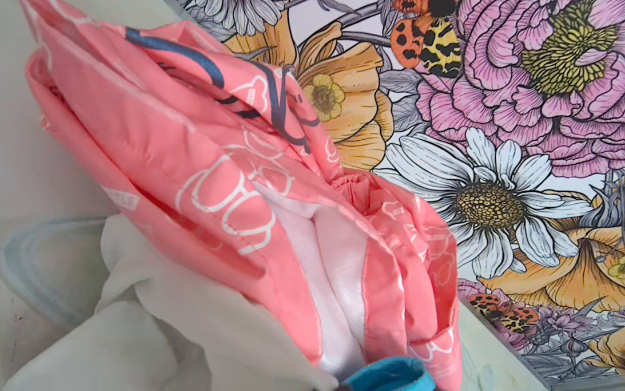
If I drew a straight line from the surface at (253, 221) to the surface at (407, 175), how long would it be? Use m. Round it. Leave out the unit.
0.43

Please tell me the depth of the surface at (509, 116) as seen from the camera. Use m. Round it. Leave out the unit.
0.47

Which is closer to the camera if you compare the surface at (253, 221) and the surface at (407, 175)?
surface at (253, 221)

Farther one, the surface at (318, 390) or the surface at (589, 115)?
surface at (589, 115)

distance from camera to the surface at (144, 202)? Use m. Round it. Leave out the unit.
0.17

